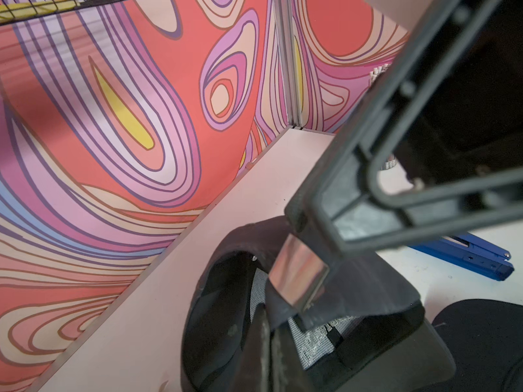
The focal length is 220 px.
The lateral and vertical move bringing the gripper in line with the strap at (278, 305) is 0.004 metres to the right and 0.016 metres up.
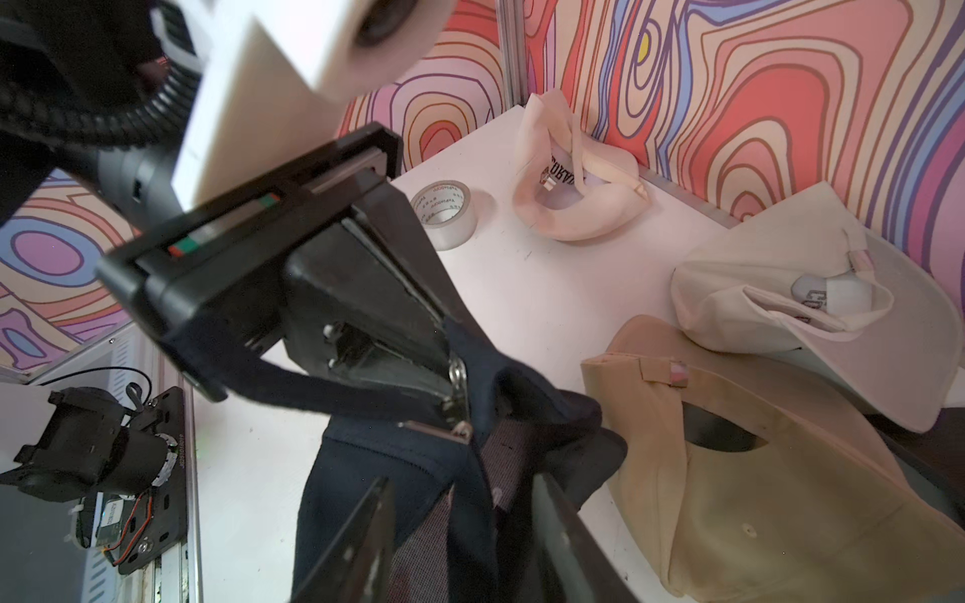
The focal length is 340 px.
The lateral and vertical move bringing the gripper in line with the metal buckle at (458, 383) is 0.003 metres to the left and 0.025 metres up.
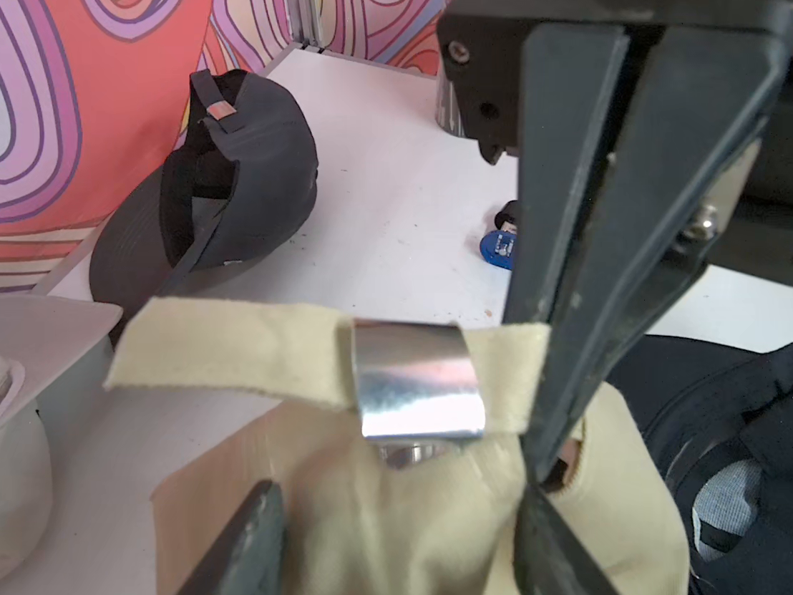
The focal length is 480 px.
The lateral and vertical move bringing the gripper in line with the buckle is 0.004 metres to the right and 0.032 metres up.
